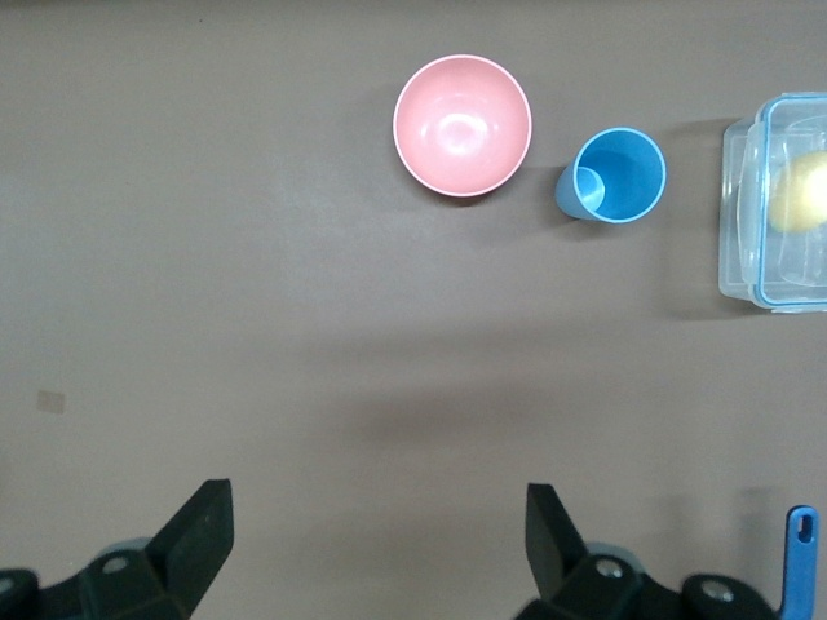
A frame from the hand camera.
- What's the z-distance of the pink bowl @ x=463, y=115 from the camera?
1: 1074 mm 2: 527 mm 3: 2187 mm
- 2
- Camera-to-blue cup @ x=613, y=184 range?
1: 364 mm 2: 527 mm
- 2
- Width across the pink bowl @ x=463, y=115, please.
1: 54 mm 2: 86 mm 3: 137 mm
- 3
